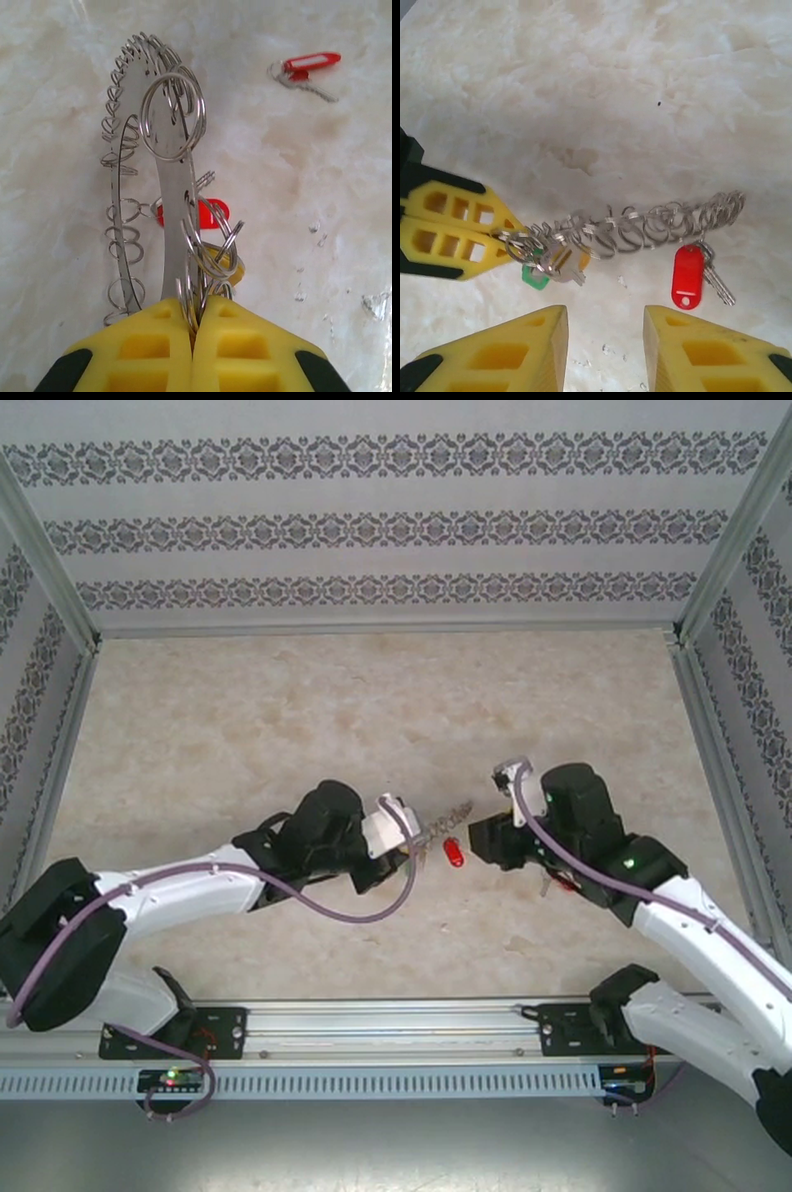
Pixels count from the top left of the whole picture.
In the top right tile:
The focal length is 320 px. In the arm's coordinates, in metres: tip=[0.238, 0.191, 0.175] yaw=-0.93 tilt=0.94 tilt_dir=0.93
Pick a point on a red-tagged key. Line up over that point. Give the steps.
Red-tagged key: at (687, 278)
Where the gripper would land: (685, 337)
Offset right in the image ≈ 0.007 m
Offset up in the image ≈ 0.040 m
Image right, in the arm's axes = (cos(yaw), sin(yaw)) = (cos(-0.93), sin(-0.93)) = (0.598, -0.802)
Image up, in the arm's axes = (-sin(yaw), cos(yaw)) = (0.802, 0.598)
Move = offset right * image right + offset up * image up = 0.007 * (0.598, -0.802) + 0.040 * (0.802, 0.598) = (0.036, 0.018) m
Goal = tip + move = (0.238, 0.191) + (0.036, 0.018) = (0.274, 0.209) m
Distance to move = sqrt(0.036^2 + 0.018^2) = 0.040 m
Already lined up (within 0.02 m)? 0.040 >= 0.02, so no
